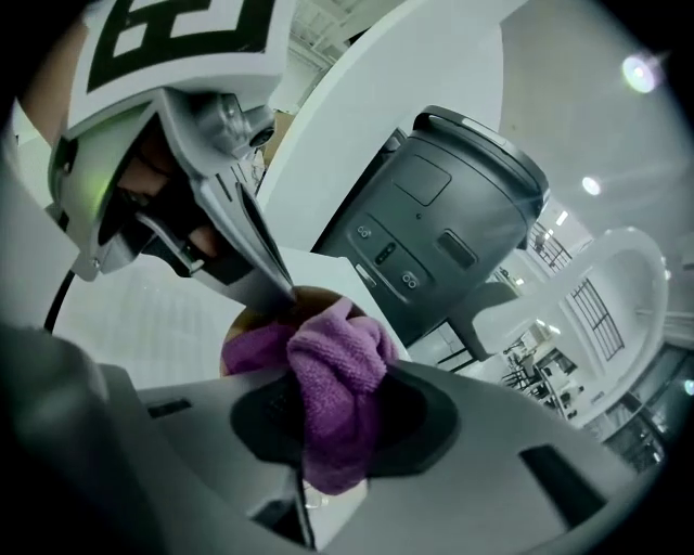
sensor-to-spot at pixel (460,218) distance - 37.5 centimetres
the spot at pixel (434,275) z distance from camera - 43.2 centimetres
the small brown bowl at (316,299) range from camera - 12.2 centimetres
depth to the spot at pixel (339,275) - 35.3 centimetres
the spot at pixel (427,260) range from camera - 43.5 centimetres
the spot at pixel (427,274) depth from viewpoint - 44.0 centimetres
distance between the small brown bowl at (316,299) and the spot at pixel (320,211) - 48.9 centimetres
